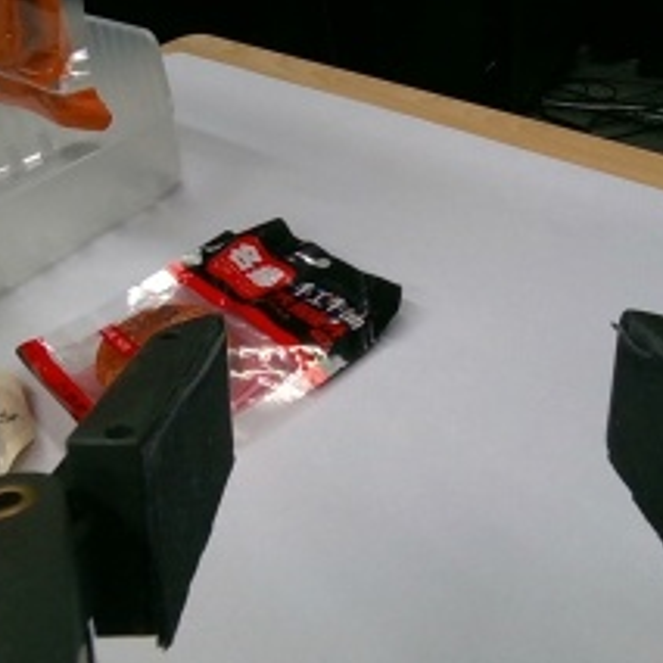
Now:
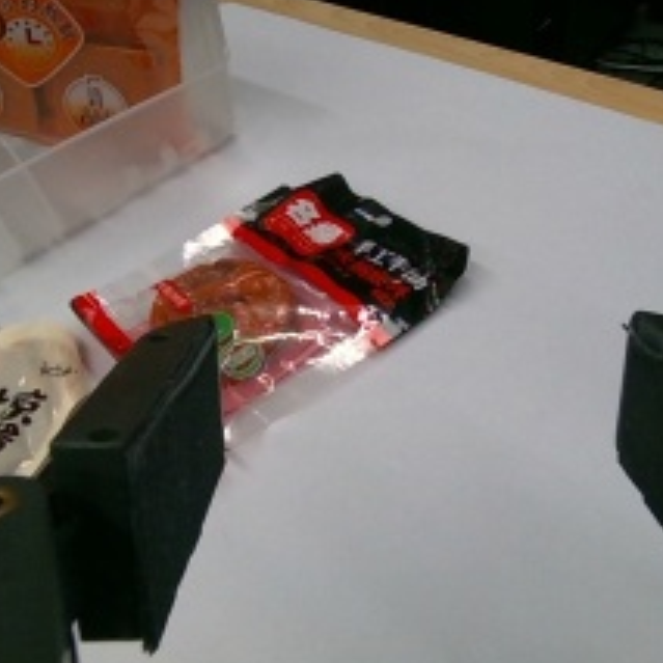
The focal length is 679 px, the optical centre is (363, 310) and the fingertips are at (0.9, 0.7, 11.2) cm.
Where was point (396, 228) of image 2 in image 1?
[335, 270]
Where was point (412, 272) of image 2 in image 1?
[349, 312]
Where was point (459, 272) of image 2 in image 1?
[393, 311]
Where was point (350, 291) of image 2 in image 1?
[289, 331]
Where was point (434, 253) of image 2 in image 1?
[369, 293]
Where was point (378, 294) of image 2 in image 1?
[316, 334]
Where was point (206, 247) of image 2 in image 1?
[152, 292]
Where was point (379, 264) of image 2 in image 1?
[318, 305]
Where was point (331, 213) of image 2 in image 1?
[273, 256]
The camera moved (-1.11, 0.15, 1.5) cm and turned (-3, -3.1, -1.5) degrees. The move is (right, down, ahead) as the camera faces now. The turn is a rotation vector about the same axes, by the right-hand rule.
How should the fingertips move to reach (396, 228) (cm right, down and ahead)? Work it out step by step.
Match in image 1: (335, 270)
Lens distortion: small
With the camera's turn undone = (335, 270) rotated by (3, 3.1, 1.5) degrees = (373, 234)
Shift in x = 373 - 396 = -23 px
Pixels from centre = 373 - 363 = 10 px
Depth = (focal length × move right - pixels from centre × move ahead) / shift = (679 × (-1.11) - 10 × 1.5) / (-23) = (-753.69 - 15) / (-23) = -768.69 / (-23) = 33.4 cm
Right of the camera = (x - centre x) × depth / focal length = (396 - 363) × 33.4 / 679 = 1.6 cm
Down from the camera = (y - centre y) × depth / focal length = (228 - 310) × 33.4 / 679 = -4.0 cm
From the fingertips = (right, down, depth) - fingertips = (1.6, -4.0, 33.4) - (0.9, 0.7, 11.2) = (0.7, -4.7, 22.2) cm
Between the fingers? no
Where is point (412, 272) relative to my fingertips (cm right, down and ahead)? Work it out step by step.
Match in image 1: (349, 312)
Lens distortion: small
With the camera's turn undone = (349, 312) rotated by (3, 3.1, 1.5) degrees = (386, 277)
Shift in x = 386 - 412 = -26 px
Pixels from centre = 386 - 363 = 23 px
Depth = (focal length × move right - pixels from centre × move ahead) / shift = (679 × (-1.11) - 23 × 1.5) / (-26) = (-753.69 - 34.5) / (-26) = -788.19 / (-26) = 30.3 cm
Right of the camera = (x - centre x) × depth / focal length = (412 - 363) × 30.3 / 679 = 2.2 cm
Down from the camera = (y - centre y) × depth / focal length = (272 - 310) × 30.3 / 679 = -1.7 cm
From the fingertips = (right, down, depth) - fingertips = (2.2, -1.7, 30.3) - (0.9, 0.7, 11.2) = (1.3, -2.4, 19.1) cm
Between the fingers? no
